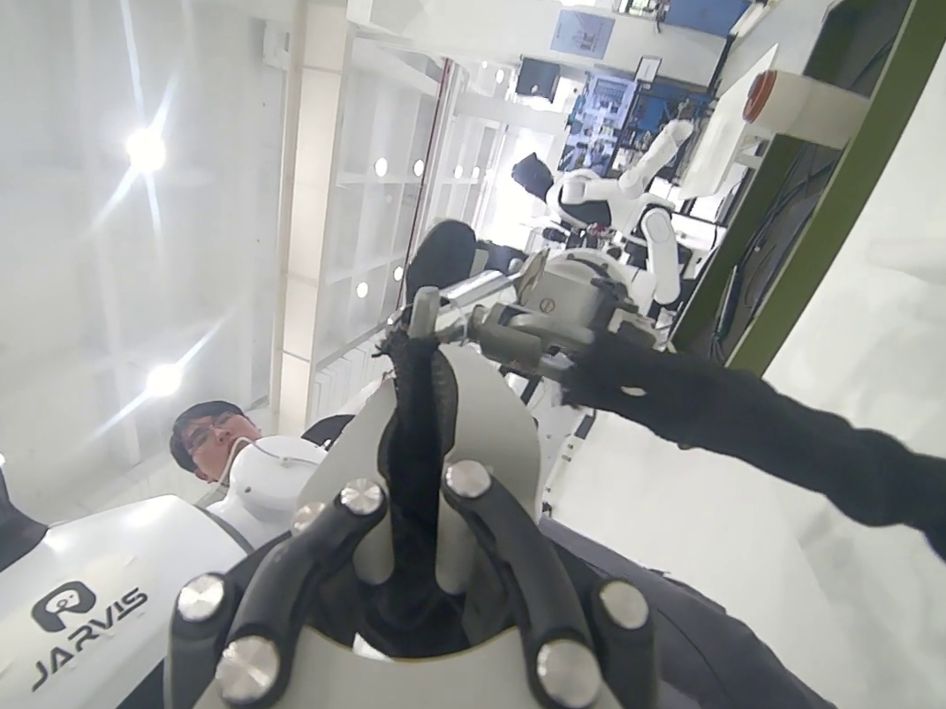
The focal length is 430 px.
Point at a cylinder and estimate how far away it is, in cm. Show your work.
Position in the image: (783, 104)
Opposite edges: (796, 137), (814, 79)
Apparent span = √((814 - 796)² + (137 - 79)²) = 61 px
Actual span ≈ 7.8 cm
Depth = focal length · actual span / apparent span = 430 · 7.8 / 61 = 55.0 cm
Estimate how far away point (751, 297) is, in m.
0.730
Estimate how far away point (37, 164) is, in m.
3.028
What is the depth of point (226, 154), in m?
4.312
